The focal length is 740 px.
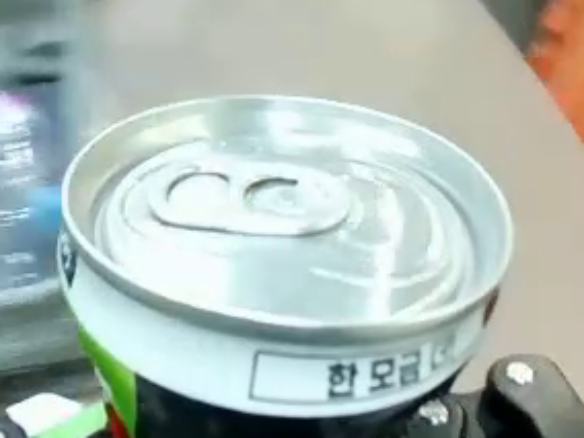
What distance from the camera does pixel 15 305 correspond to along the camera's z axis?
30.7 cm

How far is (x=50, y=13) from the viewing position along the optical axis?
505mm

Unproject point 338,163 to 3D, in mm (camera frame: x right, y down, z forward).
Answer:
(7, -8, 109)

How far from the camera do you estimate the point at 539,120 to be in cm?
55.8

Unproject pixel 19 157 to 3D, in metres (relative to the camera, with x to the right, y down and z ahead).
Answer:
(-0.162, -0.035, 0.423)

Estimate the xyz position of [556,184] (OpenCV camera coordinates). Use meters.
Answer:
(0.190, -0.022, 0.515)

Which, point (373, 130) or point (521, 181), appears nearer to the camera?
point (373, 130)

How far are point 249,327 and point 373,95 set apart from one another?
496mm

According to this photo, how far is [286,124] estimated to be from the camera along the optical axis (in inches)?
4.54

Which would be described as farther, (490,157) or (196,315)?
(490,157)

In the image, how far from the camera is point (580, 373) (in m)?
0.415

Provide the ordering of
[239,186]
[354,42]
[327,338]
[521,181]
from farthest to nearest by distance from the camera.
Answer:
[354,42] → [521,181] → [239,186] → [327,338]

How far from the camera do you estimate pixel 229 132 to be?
0.373ft

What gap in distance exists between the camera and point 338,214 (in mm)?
96

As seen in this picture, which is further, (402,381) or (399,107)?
(399,107)

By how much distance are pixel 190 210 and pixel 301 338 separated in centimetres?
2.6

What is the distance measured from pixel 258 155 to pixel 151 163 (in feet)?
0.051

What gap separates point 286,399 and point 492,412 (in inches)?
1.75

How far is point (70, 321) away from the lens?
12.91 inches

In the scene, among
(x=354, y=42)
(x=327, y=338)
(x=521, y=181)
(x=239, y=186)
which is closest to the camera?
(x=327, y=338)

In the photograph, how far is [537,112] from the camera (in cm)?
56.4

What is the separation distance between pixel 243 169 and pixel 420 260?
0.028 metres
